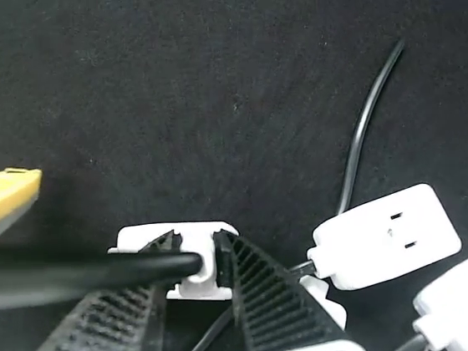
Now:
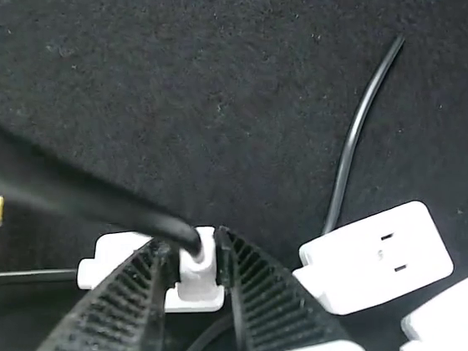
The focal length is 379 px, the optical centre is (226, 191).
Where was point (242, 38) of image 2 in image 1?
[256, 46]
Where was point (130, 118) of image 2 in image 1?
[154, 118]
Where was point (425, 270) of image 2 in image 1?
[434, 246]
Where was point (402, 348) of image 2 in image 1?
[415, 323]
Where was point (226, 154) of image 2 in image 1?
[242, 148]
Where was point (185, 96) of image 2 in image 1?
[205, 98]
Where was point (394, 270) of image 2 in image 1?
[405, 246]
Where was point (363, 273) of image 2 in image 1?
[374, 248]
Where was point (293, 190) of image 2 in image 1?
[306, 180]
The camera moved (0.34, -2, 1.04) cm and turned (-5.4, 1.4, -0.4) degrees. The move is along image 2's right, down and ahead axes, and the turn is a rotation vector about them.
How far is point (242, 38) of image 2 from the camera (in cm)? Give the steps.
In image 1: (256, 46)
Lens distortion: small
With the camera's turn undone = (256, 46) rotated by (5.4, -1.4, 0.4) degrees = (249, 4)
Parallax in y = 4 - 38 = -34 px
Pixels from centre = 4 - 191 = -187 px
Depth = (focal length * move down - pixels from centre * move ahead) / parallax = (379 * (-2) - (-187) * 1.04) / (-34) = (-758 - (-194.48)) / (-34) = -563.52 / (-34) = 16.6 cm
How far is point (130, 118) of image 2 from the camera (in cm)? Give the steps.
In image 1: (154, 118)
Lens distortion: small
With the camera's turn undone = (154, 118) rotated by (5.4, -1.4, 0.4) degrees = (143, 79)
Parallax in y = 79 - 118 = -39 px
Pixels from centre = 79 - 191 = -112 px
Depth = (focal length * move down - pixels from centre * move ahead) / parallax = (379 * (-2) - (-112) * 1.04) / (-39) = (-758 - (-116.48)) / (-39) = -641.52 / (-39) = 16.4 cm
